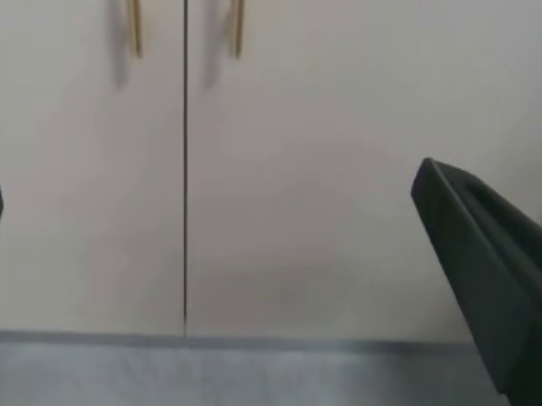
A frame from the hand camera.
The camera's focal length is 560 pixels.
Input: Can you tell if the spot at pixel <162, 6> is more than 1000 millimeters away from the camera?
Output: No.
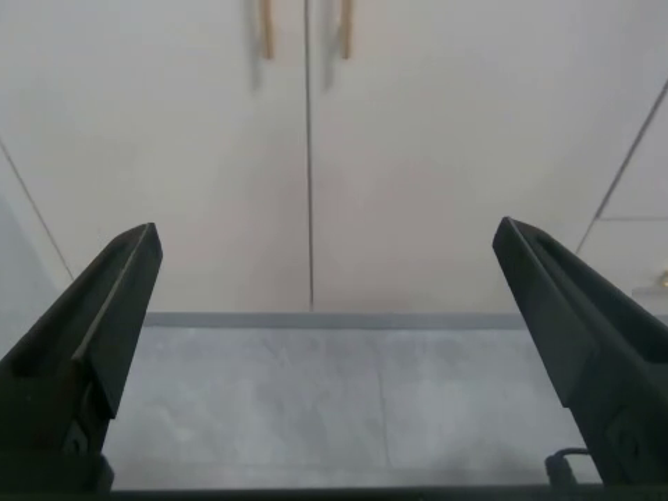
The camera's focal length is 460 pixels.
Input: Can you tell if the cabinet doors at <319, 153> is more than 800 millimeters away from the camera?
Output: No.
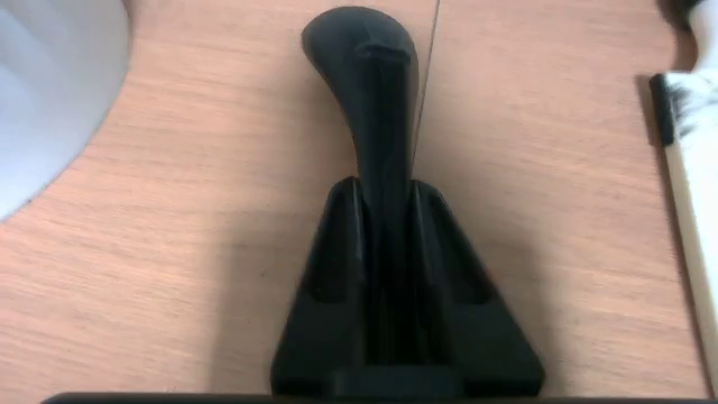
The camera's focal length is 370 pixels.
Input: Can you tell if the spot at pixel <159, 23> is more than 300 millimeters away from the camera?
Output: No.
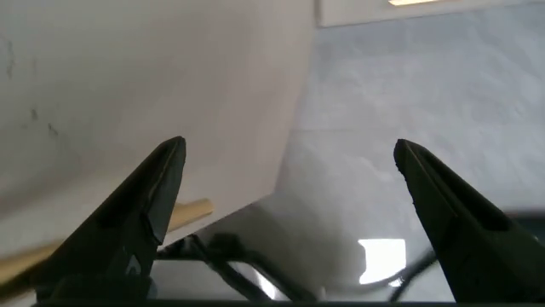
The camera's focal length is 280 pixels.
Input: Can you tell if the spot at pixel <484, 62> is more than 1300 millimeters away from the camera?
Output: No.
